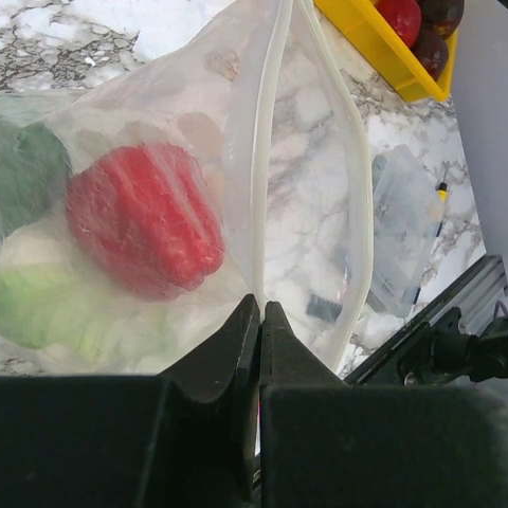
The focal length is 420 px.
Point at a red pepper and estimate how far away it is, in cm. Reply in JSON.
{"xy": [142, 219], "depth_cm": 21.1}
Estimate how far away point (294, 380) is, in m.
0.08
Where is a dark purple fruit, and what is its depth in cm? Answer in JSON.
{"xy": [429, 48], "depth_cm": 58.2}
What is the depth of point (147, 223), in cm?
21.2
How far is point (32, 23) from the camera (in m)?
0.31
